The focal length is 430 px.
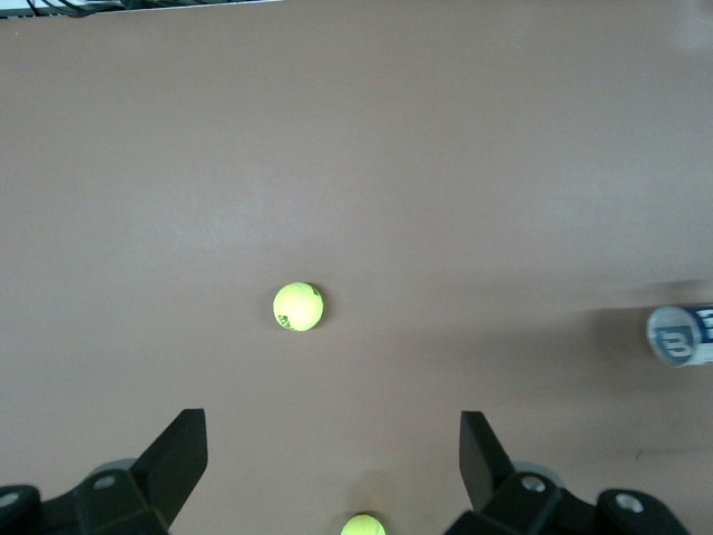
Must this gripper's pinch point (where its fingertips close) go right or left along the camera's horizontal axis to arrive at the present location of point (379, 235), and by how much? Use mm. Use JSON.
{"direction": "right", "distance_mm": 38}

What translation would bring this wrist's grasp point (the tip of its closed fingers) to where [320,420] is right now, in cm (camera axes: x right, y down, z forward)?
(-5.0, 16.2, 48.9)

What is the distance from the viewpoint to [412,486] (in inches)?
25.78

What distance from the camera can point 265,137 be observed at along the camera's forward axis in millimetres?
626

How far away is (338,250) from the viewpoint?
24.95 inches

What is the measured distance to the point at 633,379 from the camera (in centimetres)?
63.0

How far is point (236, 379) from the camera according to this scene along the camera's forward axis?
0.653m

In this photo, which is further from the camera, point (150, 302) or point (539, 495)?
point (150, 302)

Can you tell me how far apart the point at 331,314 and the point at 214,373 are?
0.201 meters

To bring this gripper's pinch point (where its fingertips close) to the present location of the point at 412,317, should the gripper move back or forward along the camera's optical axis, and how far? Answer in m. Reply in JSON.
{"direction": "forward", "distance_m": 0.472}

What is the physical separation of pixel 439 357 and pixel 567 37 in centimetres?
48.9

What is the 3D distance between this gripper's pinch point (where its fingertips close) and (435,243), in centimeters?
48.9

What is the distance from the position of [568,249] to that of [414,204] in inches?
9.10

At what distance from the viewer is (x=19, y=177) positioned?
0.645 m

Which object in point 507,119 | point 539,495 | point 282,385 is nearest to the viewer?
point 539,495

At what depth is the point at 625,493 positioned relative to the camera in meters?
0.100

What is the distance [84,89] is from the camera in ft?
2.074

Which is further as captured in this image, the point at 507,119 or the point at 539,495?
the point at 507,119

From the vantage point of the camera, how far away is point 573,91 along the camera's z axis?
60.5cm

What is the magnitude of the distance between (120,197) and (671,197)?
2.631 ft

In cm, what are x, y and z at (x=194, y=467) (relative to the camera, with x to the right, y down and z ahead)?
(-5.5, 6.5, 14.2)

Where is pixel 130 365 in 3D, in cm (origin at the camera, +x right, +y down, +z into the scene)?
(-35.2, 14.2, 65.8)

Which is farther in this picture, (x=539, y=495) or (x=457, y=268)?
(x=457, y=268)

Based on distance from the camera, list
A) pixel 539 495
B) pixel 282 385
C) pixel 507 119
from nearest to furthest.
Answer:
pixel 539 495 → pixel 507 119 → pixel 282 385

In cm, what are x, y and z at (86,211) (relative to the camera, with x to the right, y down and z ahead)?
(-41.2, -9.2, 64.4)

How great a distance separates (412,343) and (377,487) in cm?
23.0

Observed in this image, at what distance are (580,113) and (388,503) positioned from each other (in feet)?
2.104
